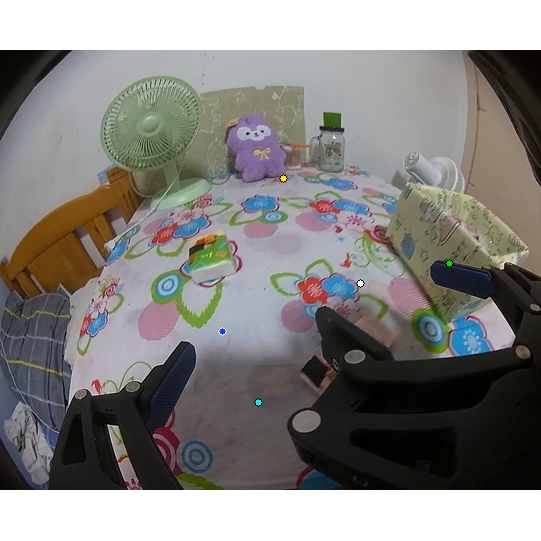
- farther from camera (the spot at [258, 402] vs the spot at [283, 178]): The spot at [283, 178].
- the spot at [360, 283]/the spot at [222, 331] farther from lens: The spot at [360, 283].
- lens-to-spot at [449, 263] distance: 4.3 inches.
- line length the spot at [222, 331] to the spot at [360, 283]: 6.2 inches.
